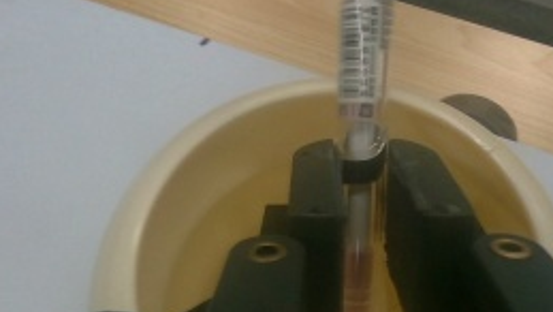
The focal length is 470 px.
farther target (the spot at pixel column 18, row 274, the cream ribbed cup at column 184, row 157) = the spot at pixel column 18, row 274
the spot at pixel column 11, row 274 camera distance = 19.7 cm
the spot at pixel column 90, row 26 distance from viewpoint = 27.4 cm
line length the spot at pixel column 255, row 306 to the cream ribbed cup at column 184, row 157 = 4.9 cm
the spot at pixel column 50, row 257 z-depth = 20.0 cm
